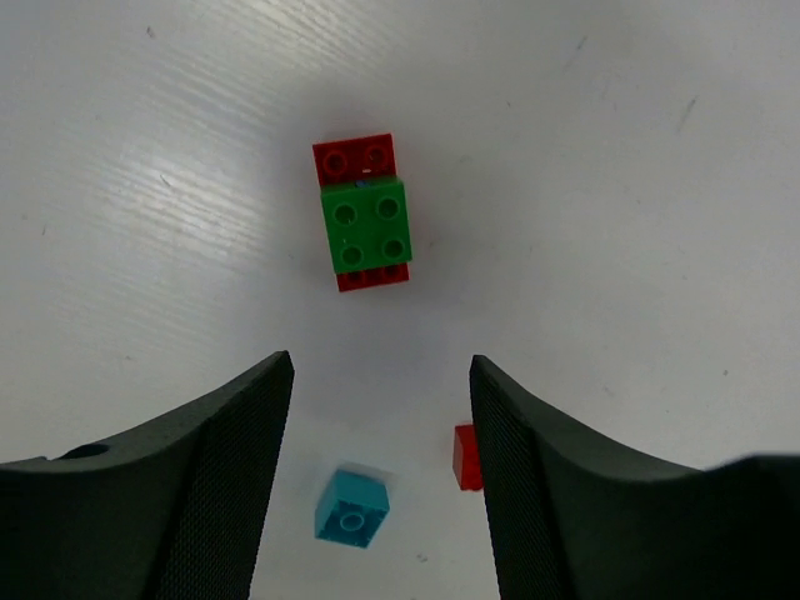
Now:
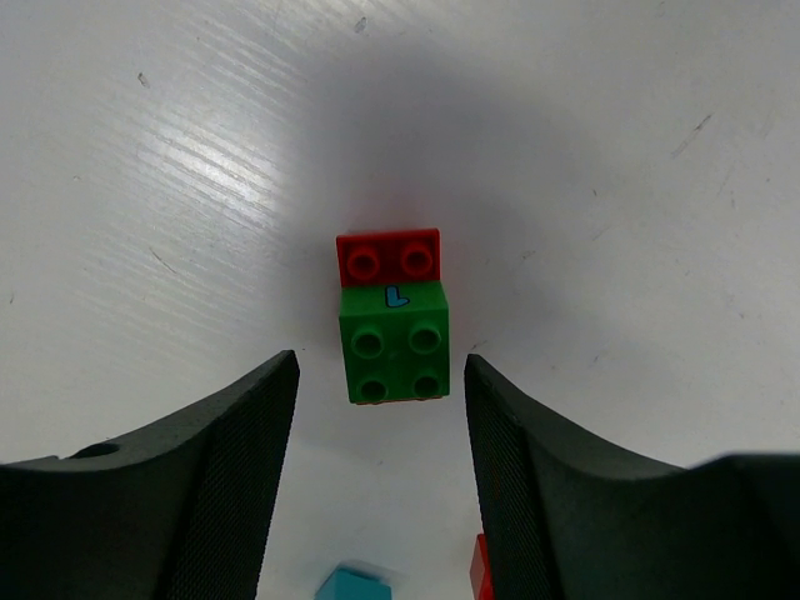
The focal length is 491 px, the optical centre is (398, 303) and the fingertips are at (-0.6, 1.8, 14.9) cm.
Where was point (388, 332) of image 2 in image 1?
[359, 203]
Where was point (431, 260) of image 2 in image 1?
[387, 155]
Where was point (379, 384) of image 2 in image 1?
[356, 249]
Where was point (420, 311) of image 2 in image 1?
[382, 188]
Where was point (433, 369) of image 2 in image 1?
[397, 234]
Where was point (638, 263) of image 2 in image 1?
[549, 160]
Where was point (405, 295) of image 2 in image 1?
[370, 182]
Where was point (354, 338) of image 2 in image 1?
[334, 210]
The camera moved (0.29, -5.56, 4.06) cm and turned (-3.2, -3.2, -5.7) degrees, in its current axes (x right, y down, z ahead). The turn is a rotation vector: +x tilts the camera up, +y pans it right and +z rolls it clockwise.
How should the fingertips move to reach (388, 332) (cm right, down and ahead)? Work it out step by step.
In image 1: (359, 203)
Lens distortion: small
Corrected for the turn = (359, 203) rotated by (3.2, 3.2, 5.7) degrees = (398, 172)
Disparity in y = 172 - 332 = -160 px
Pixels from centre = 172 - 303 = -131 px
Depth = (focal length * move down - pixels from centre * move ahead) / disparity = (491 * (-5.56) - (-131) * 4.06) / (-160) = (-2729.96 - (-531.86)) / (-160) = -2198.1 / (-160) = 13.7 cm
Right of the camera = (x - centre x) * depth / focal length = (388 - 398) * 13.7 / 491 = -0.3 cm
Down from the camera = (y - centre y) * depth / focal length = (332 - 303) * 13.7 / 491 = 0.8 cm
From the fingertips = (right, down, depth) - fingertips = (-0.3, 0.8, 13.7) - (-0.6, 1.8, 14.9) = (0.3, -1.0, -1.2) cm
Between the fingers? maybe
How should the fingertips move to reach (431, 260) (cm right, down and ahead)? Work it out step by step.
In image 1: (387, 155)
Lens distortion: small
Corrected for the turn = (387, 155) rotated by (3.2, 3.2, 5.7) degrees = (431, 125)
Disparity in y = 125 - 260 = -135 px
Pixels from centre = 125 - 303 = -178 px
Depth = (focal length * move down - pixels from centre * move ahead) / disparity = (491 * (-5.56) - (-178) * 4.06) / (-135) = (-2729.96 - (-722.68)) / (-135) = -2007.28 / (-135) = 14.9 cm
Right of the camera = (x - centre x) * depth / focal length = (431 - 398) * 14.9 / 491 = 1.0 cm
Down from the camera = (y - centre y) * depth / focal length = (260 - 303) * 14.9 / 491 = -1.3 cm
From the fingertips = (right, down, depth) - fingertips = (1.0, -1.3, 14.9) - (-0.6, 1.8, 14.9) = (1.6, -3.1, 0.0) cm
Between the fingers? no
